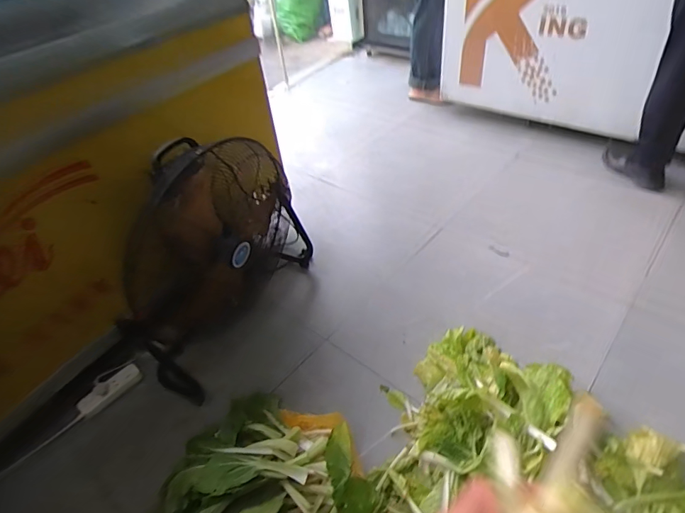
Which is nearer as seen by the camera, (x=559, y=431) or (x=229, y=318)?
(x=559, y=431)

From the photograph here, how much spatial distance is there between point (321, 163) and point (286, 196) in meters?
0.63

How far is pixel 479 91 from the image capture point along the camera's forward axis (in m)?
1.95

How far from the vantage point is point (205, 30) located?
3.675ft

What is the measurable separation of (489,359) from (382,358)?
26.3cm

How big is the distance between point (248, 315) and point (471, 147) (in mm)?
1263

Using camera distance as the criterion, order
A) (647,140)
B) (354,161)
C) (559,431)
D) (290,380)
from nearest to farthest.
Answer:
(559,431), (290,380), (647,140), (354,161)

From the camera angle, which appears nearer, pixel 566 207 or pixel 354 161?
pixel 566 207

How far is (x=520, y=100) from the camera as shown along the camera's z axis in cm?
184.5

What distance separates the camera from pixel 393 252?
136.8 cm

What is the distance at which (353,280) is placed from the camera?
1.29 meters

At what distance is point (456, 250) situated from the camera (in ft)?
4.49

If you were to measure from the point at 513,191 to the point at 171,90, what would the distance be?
3.945ft

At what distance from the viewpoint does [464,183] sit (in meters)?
1.66

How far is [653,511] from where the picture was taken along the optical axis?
2.528ft

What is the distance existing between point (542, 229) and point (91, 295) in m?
1.30

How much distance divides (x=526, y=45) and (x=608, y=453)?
1.52 metres

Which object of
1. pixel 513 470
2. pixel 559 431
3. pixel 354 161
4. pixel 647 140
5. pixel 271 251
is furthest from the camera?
pixel 354 161

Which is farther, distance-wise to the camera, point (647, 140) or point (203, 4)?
point (647, 140)

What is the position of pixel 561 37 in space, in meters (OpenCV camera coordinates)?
(0.833, -0.833, 1.609)

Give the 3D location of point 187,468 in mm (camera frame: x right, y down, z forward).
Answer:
(-299, 409, 817)

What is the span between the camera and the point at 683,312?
3.729ft

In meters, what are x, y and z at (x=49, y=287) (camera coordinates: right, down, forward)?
(-0.579, 0.061, 0.837)
